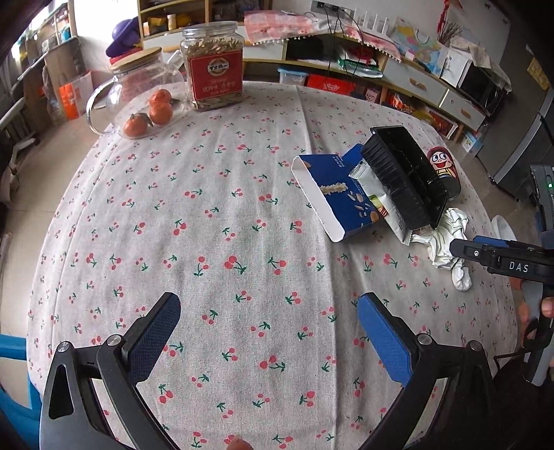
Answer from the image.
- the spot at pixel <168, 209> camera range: 19 centimeters
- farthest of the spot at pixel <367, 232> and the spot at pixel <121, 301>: the spot at pixel <367, 232>
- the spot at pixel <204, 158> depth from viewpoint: 23 centimeters
